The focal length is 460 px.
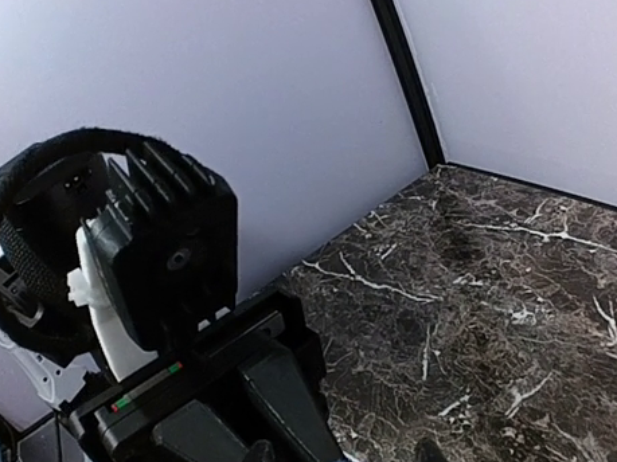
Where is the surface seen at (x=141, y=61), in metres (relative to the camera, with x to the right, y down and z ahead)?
(-0.259, -0.259, 0.647)

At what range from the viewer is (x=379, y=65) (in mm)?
856

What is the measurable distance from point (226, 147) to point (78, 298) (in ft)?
2.11

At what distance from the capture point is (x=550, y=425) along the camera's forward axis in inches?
14.91

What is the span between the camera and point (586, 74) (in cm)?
52.7

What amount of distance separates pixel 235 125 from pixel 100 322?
64.4 cm

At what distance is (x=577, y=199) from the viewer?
63.4cm

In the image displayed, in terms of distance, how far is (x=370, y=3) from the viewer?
2.654 feet

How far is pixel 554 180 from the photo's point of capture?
687 mm

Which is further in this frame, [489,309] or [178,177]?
[489,309]

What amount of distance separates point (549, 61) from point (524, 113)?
4.48 inches

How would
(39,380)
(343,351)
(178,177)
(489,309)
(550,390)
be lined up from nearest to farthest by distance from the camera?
(178,177) < (550,390) < (39,380) < (489,309) < (343,351)

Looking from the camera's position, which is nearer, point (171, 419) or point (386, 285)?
point (171, 419)

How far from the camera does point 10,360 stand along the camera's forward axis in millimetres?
664

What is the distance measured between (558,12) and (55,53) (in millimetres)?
717

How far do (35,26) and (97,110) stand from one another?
0.17 metres

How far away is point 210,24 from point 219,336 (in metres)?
0.65

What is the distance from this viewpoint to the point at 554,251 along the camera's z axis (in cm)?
56.9

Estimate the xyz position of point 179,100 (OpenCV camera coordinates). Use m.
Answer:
(-0.206, -0.206, 0.693)

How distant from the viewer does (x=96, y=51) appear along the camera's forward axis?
609 millimetres

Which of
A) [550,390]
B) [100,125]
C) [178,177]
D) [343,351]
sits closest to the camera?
[178,177]

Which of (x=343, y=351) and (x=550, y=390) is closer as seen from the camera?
(x=550, y=390)

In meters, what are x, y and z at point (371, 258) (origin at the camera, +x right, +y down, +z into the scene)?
(0.102, 0.045, 0.738)
